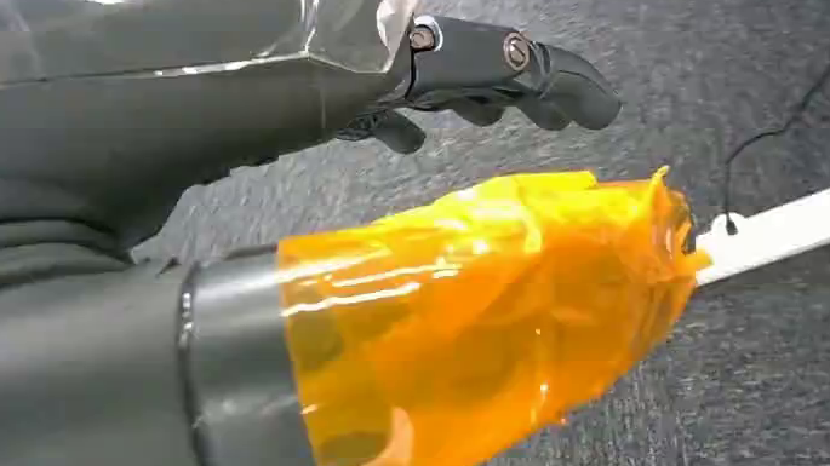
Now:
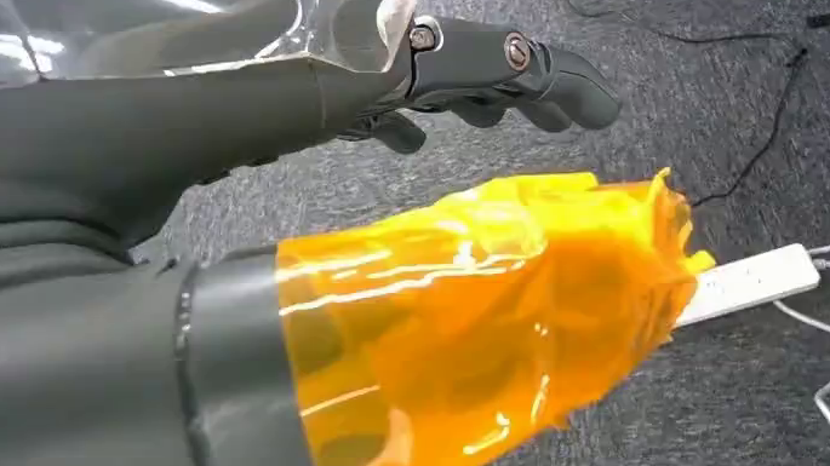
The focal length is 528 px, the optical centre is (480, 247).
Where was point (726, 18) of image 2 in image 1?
out of view
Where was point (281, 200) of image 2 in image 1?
[326, 175]
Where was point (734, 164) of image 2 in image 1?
[790, 97]
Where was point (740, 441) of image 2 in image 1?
[805, 389]
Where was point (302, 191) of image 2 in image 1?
[345, 165]
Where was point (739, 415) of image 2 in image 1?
[802, 363]
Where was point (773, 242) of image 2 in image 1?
out of view
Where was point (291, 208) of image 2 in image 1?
[336, 183]
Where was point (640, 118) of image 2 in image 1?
[683, 58]
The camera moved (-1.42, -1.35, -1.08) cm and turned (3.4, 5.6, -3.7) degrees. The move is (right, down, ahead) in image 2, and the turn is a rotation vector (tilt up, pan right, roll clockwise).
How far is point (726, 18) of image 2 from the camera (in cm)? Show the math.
In image 1: out of view, so can't triangulate
Estimated depth ~ 105.1 cm
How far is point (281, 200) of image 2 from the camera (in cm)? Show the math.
In image 1: (326, 175)
Lens distortion: small
Corrected for the turn = (326, 175) rotated by (-3.4, -5.6, 3.7) degrees = (274, 193)
Disparity in x = 274 - 281 = -7 px, too small to triangulate
Estimated depth ~ 105.1 cm
